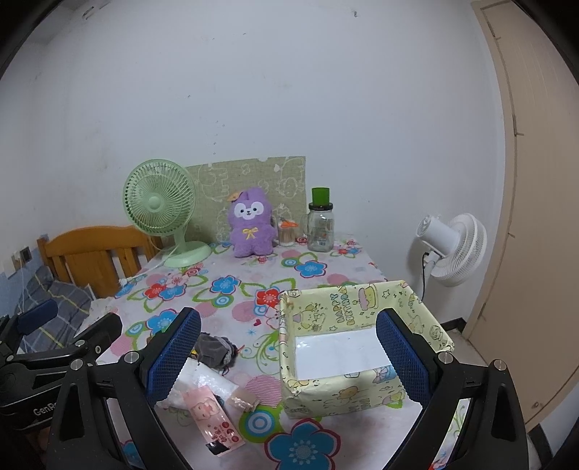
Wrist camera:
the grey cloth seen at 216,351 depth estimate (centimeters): 27.3
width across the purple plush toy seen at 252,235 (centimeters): 12.6
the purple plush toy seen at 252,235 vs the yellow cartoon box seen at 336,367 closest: yellow cartoon box
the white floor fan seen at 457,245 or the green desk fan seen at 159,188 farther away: white floor fan
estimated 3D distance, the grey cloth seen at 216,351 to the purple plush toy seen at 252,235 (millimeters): 411
